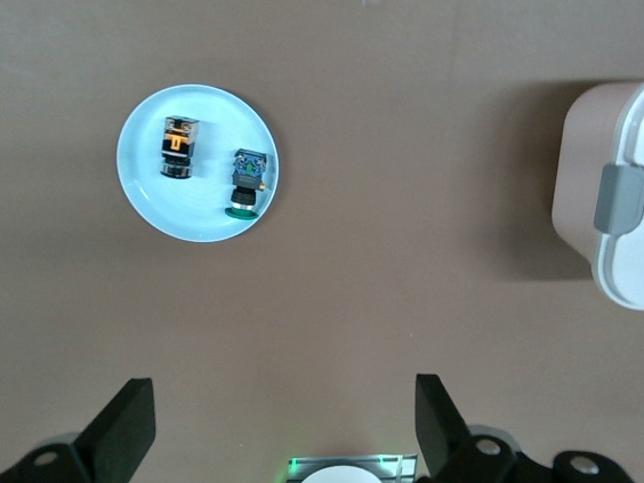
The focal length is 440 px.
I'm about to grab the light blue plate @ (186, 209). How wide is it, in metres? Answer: 0.187 metres.
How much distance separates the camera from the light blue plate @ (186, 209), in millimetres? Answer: 545 millimetres.
